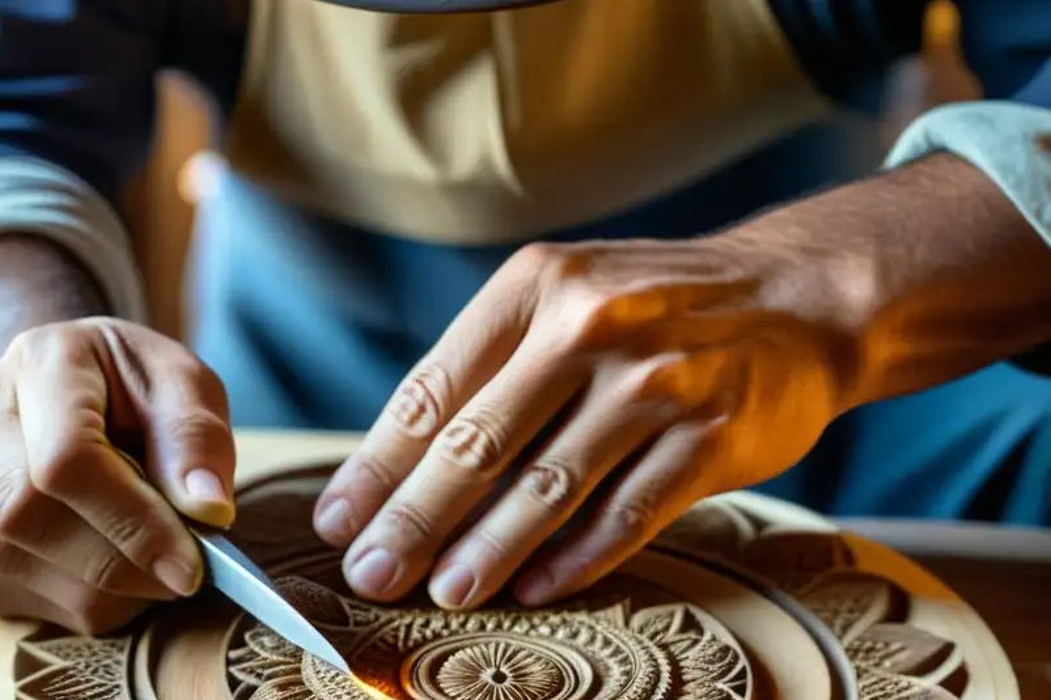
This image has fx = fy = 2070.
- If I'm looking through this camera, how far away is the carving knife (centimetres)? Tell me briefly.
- 69.0 cm or so.
